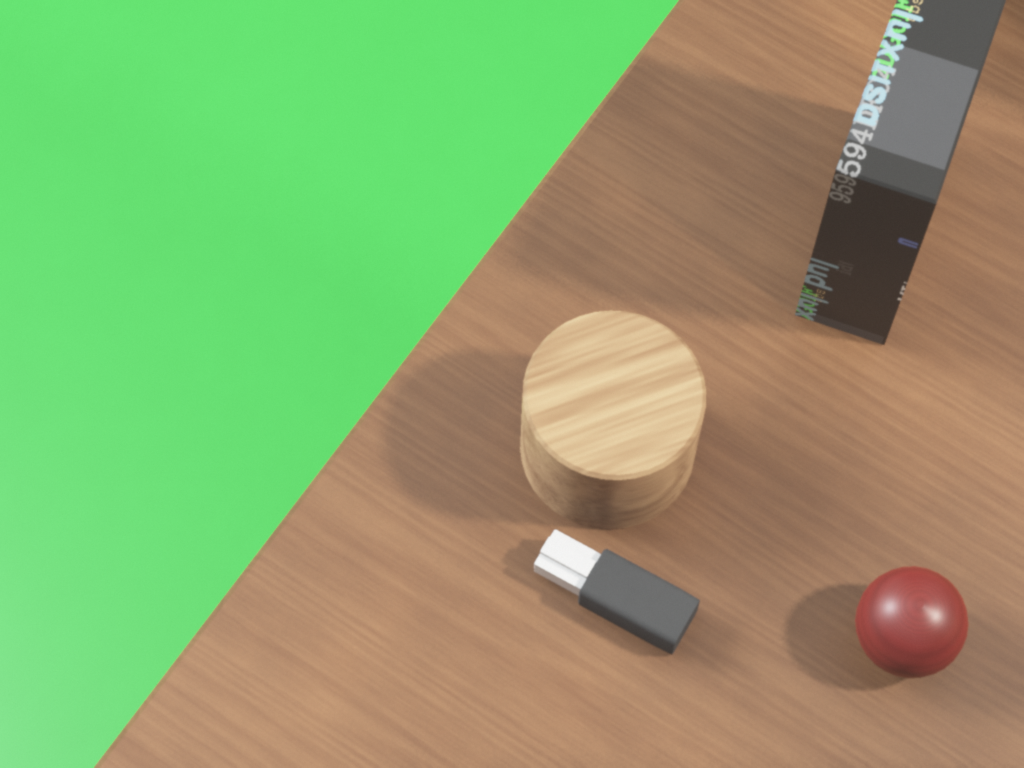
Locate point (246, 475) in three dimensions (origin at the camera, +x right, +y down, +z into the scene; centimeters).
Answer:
(-18.0, 6.2, 170.4)

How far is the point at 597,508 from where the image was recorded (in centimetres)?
69.4

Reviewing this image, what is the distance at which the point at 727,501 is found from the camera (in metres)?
0.714

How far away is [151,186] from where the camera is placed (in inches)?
70.48

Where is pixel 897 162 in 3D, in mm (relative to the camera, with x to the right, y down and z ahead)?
(101, -58, 654)

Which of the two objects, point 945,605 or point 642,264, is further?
point 642,264

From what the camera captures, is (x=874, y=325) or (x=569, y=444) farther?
(x=874, y=325)

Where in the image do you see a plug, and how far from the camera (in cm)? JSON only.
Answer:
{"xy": [619, 591], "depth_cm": 69.0}

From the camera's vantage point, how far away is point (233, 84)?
71.80 inches

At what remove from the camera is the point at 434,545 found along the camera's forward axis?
0.707 metres

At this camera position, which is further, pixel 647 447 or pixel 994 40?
pixel 994 40

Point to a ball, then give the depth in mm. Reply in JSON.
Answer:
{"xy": [911, 622], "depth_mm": 669}

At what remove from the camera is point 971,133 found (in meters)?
0.762

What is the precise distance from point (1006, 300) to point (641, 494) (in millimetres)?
134

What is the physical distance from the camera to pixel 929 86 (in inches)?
26.10

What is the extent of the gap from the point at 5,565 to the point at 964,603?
1099 millimetres

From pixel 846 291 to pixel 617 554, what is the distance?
10.0 centimetres

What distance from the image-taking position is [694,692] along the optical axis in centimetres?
69.2

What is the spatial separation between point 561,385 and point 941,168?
0.117 m
